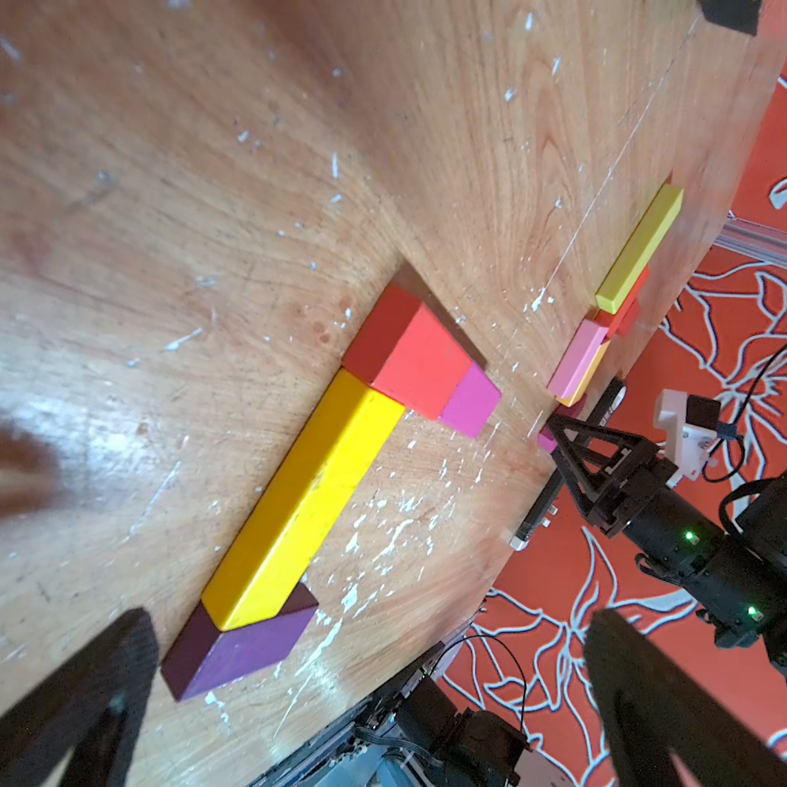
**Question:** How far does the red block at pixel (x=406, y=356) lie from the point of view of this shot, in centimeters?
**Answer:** 14.5 cm

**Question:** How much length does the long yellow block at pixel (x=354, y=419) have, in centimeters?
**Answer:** 8.9 cm

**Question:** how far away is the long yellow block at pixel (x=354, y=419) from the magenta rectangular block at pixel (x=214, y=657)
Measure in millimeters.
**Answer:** 90 mm

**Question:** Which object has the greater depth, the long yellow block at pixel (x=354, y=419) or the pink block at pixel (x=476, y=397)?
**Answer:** The pink block

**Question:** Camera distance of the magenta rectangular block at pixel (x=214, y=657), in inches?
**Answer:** 5.9 in

